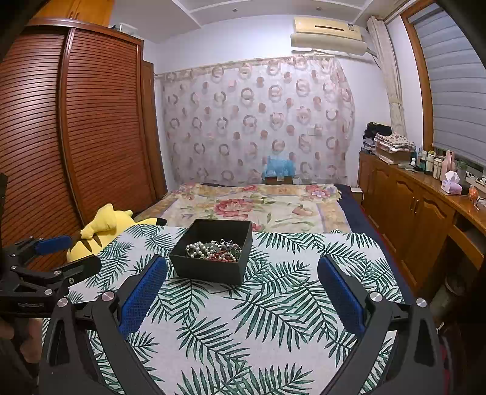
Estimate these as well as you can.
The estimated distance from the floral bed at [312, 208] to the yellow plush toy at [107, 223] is 1135 mm.
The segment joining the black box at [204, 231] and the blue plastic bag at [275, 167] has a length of 1788 mm.
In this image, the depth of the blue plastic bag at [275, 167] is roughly 2070 mm.
